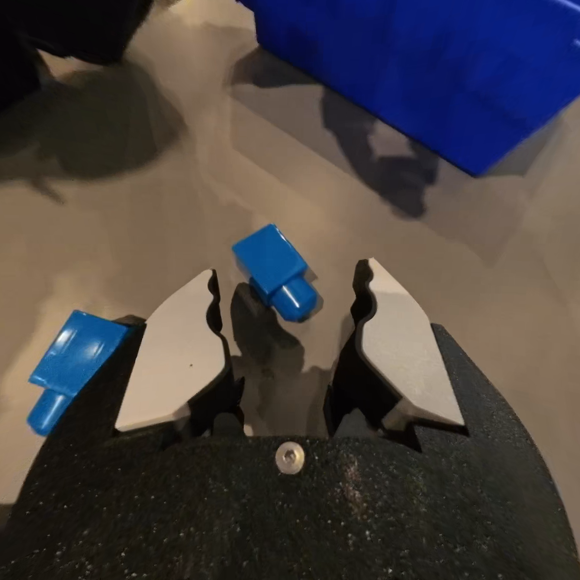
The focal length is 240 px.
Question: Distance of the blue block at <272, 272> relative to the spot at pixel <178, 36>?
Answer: 0.298 m

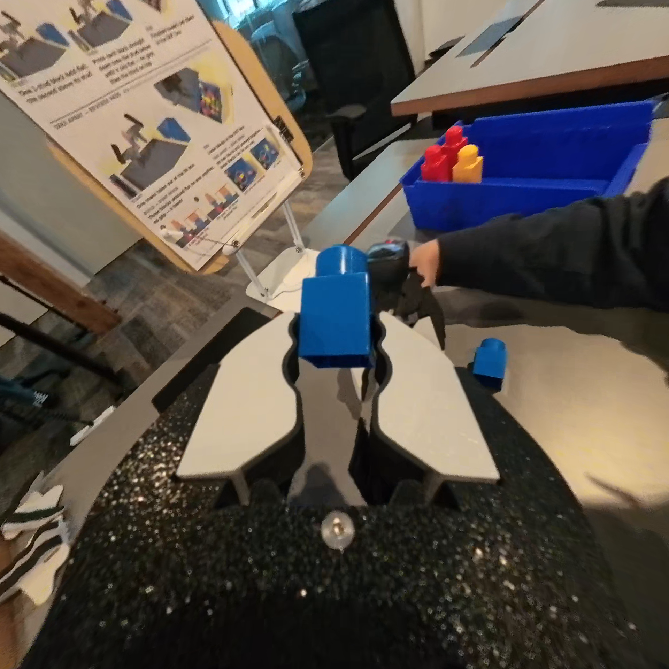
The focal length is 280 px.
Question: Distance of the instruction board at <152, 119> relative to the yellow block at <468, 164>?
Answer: 0.443 m

